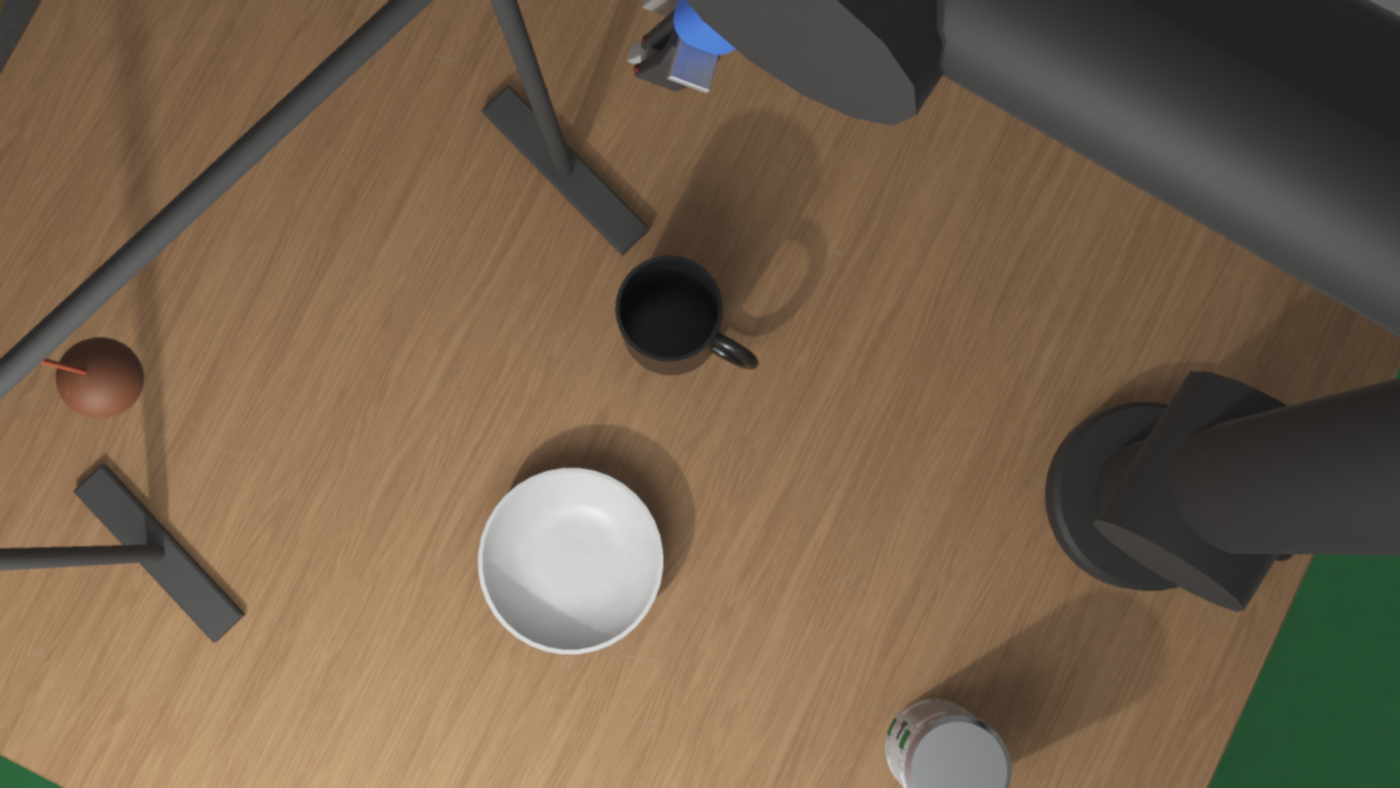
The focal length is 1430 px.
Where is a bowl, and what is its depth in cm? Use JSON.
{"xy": [570, 561], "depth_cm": 110.1}
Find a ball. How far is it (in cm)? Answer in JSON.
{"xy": [101, 379], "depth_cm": 73.0}
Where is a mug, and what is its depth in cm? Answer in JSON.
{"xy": [675, 317], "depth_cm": 111.9}
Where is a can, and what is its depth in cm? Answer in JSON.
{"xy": [945, 748], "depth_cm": 98.4}
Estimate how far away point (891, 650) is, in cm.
109.9
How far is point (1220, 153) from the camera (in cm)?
43.9
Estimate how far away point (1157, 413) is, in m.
1.082
